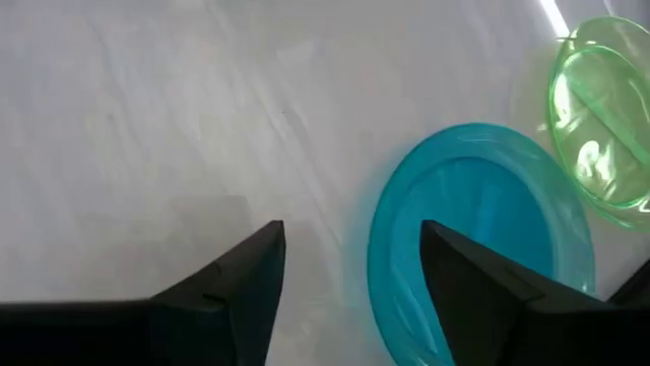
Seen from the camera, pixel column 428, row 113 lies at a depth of 7.8 in.
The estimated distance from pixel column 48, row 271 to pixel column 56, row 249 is 0.4 in.
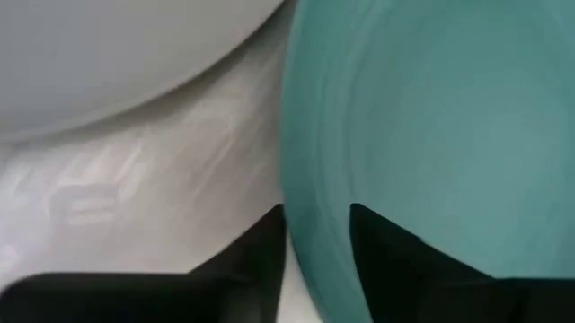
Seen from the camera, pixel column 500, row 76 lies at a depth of 6.4 in.
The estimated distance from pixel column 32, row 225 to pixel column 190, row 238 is 1.9 in.
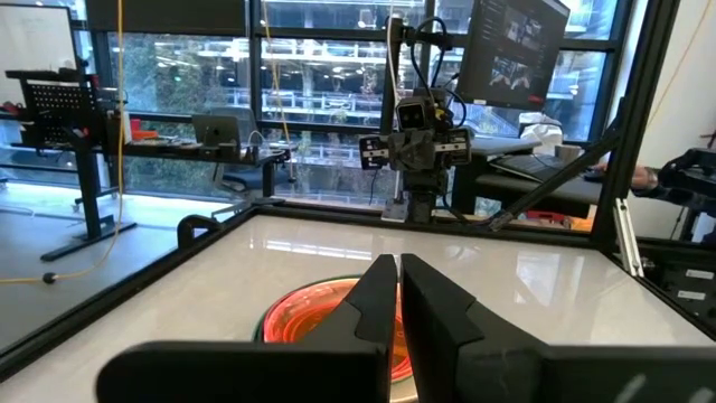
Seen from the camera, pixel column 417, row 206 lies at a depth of 29.8 in.
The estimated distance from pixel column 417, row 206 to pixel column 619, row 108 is 16.0 in.
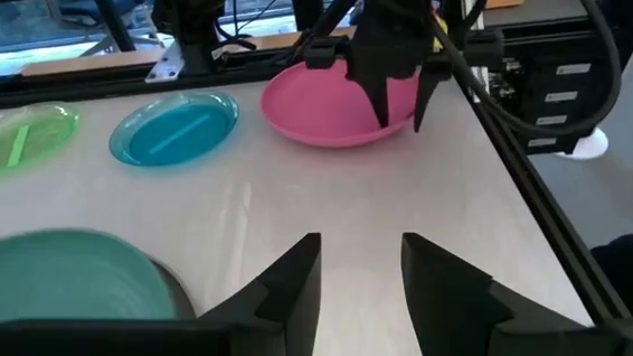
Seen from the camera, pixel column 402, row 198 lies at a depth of 13.0 in.
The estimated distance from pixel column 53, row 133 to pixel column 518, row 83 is 25.7 in.
